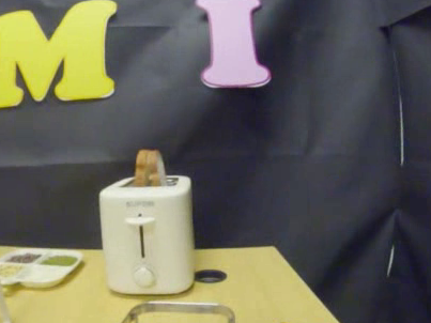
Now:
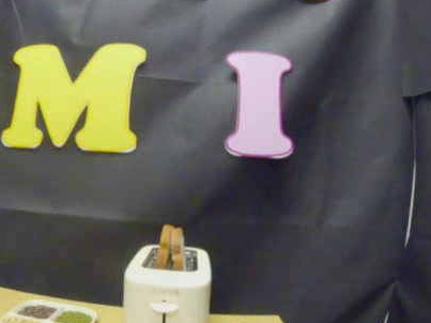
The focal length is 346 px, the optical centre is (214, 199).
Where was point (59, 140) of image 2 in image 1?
[39, 94]
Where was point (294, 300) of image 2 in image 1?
[291, 231]
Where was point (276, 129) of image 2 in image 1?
[251, 60]
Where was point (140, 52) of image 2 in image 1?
[111, 5]
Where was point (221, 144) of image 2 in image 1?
[198, 78]
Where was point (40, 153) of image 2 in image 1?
[22, 110]
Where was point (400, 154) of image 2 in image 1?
[382, 81]
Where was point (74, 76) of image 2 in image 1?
[49, 34]
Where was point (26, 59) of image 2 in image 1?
[2, 26]
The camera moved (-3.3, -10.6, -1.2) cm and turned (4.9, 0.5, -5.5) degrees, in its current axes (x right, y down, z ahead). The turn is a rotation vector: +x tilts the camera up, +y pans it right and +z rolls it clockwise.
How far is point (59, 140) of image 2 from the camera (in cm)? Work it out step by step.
Same point in image 1: (39, 94)
Lens distortion: too large to triangulate
Depth ≈ 75.2 cm
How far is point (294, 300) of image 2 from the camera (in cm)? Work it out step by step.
Same point in image 1: (291, 231)
Lens distortion: too large to triangulate
Depth ≈ 81.9 cm
